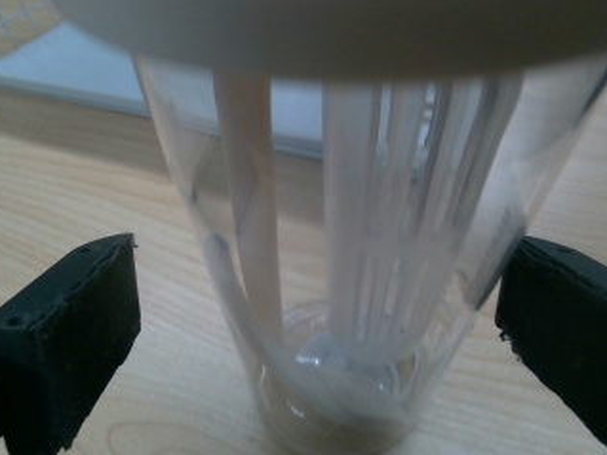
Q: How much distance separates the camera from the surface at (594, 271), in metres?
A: 0.077 metres
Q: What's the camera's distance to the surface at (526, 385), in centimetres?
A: 16.2 centimetres
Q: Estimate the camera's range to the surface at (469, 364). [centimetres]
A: 16.8 centimetres
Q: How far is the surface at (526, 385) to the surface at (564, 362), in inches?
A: 3.8 inches
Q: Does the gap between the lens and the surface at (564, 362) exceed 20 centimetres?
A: Nope
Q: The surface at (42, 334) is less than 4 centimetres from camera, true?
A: Nope
